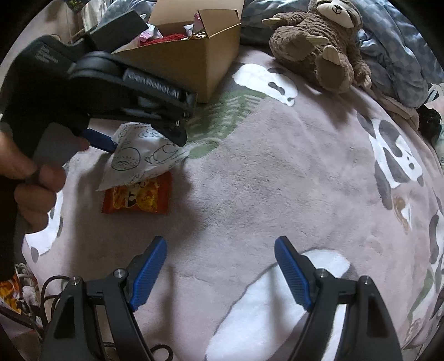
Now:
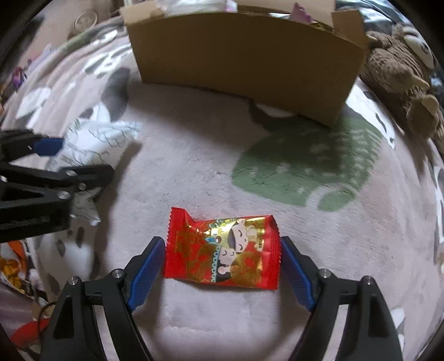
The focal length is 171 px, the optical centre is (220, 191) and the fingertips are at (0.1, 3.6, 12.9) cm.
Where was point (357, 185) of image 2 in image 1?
[223, 136]
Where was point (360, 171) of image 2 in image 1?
[227, 126]
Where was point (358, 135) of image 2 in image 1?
[232, 101]
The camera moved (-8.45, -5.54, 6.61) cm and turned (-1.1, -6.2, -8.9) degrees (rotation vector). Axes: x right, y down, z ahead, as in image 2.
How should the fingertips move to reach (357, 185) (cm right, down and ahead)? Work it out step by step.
In image 1: (223, 136)
Lens distortion: too large to triangulate
Estimated depth ≈ 11.1 cm
Right of the camera ≈ 11.8 cm
Down from the camera ≈ -0.5 cm
From the fingertips = (right, down, depth) - fingertips = (11.8, -0.5, 11.1) - (0.1, 3.6, 12.9) = (11.7, -4.1, -1.8) cm
Between the fingers? no
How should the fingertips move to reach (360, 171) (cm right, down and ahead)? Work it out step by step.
In image 1: (227, 126)
Lens distortion: too large to triangulate
Estimated depth ≈ 11.3 cm
Right of the camera ≈ 12.5 cm
Down from the camera ≈ -1.7 cm
From the fingertips = (right, down, depth) - fingertips = (12.5, -1.7, 11.3) - (0.1, 3.6, 12.9) = (12.4, -5.3, -1.6) cm
Between the fingers? no
